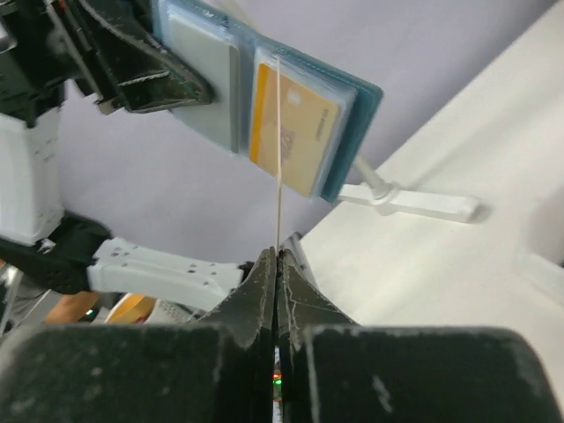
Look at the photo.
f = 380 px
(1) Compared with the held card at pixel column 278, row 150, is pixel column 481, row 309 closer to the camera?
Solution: no
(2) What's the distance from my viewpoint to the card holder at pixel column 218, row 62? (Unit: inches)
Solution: approximately 9.2 inches
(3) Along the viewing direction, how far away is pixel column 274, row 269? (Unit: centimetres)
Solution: approximately 11.9 centimetres
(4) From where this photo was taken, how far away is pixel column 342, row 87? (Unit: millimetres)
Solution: approximately 199 millimetres
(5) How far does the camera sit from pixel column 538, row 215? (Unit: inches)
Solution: approximately 13.8 inches
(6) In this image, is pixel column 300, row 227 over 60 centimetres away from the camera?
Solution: yes
